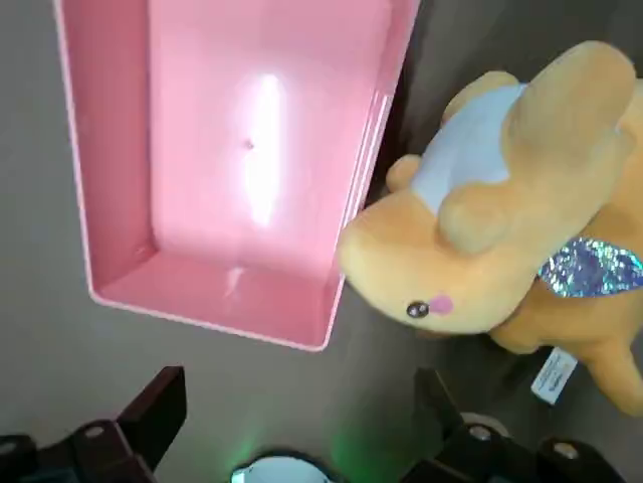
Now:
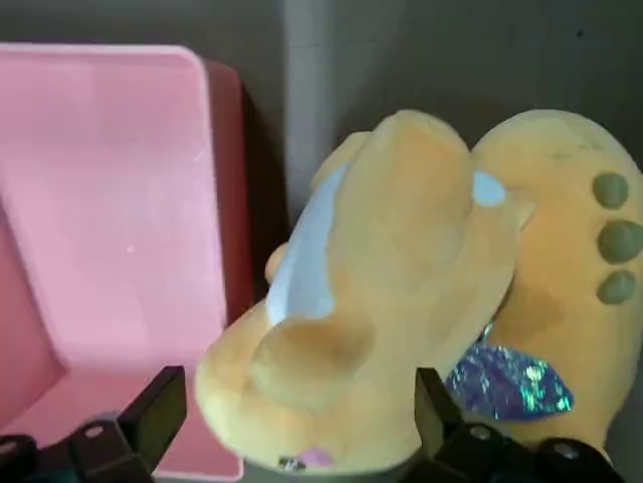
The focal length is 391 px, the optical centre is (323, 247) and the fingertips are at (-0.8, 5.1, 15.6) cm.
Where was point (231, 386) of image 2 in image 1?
[383, 241]
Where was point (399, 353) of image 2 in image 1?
[534, 227]
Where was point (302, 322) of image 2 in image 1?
[482, 184]
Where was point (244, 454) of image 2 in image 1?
[374, 299]
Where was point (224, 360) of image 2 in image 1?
[376, 224]
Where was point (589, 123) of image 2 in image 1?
out of view
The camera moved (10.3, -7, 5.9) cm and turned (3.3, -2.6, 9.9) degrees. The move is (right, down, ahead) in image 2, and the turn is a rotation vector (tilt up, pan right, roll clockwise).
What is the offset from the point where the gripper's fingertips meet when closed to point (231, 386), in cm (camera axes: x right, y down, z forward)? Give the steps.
Match in image 1: (383, 241)
Lens distortion: small
Corrected for the turn = (383, 241) rotated by (-3.3, 2.6, -9.9) degrees = (401, 252)
Shift in x = 401 - 231 = 170 px
Pixels from centre = 401 - 323 = 78 px
Depth = (focal length · move right - pixels from centre · move ahead) / shift = (391 · 10.3 - 78 · 5.9) / 170 = (4027.3 - 460.2) / 170 = 3567.1 / 170 = 21.0 cm
Right of the camera = (x - centre x) · depth / focal length = (231 - 323) · 21.0 / 391 = -4.9 cm
Down from the camera = (y - centre y) · depth / focal length = (386 - 247) · 21.0 / 391 = 7.5 cm
Offset = (right, down, depth) - fingertips = (-4.9, 7.5, 21.0) - (-0.8, 5.1, 15.6) = (-4.1, 2.4, 5.4) cm
Would closing now pinch that exact spot? no
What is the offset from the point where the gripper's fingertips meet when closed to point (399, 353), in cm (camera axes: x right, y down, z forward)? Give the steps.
Match in image 1: (534, 227)
Lens distortion: small
Corrected for the turn = (534, 227) rotated by (-3.3, 2.6, -9.9) degrees = (552, 211)
Shift in x = 552 - 399 = 153 px
Pixels from centre = 552 - 323 = 229 px
Depth = (focal length · move right - pixels from centre · move ahead) / shift = (391 · 10.3 - 229 · 5.9) / 153 = (4027.3 - 1351.1) / 153 = 2676.2 / 153 = 17.5 cm
Right of the camera = (x - centre x) · depth / focal length = (399 - 323) · 17.5 / 391 = 3.4 cm
Down from the camera = (y - centre y) · depth / focal length = (353 - 247) · 17.5 / 391 = 4.7 cm
Offset = (right, down, depth) - fingertips = (3.4, 4.7, 17.5) - (-0.8, 5.1, 15.6) = (4.2, -0.4, 1.9) cm
Would closing now pinch that exact spot? no
